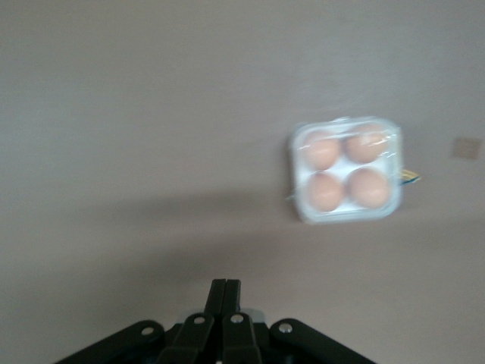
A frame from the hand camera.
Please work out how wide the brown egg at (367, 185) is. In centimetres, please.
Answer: 4.1 centimetres
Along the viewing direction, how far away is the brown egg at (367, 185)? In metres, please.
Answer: Looks like 0.290 metres.
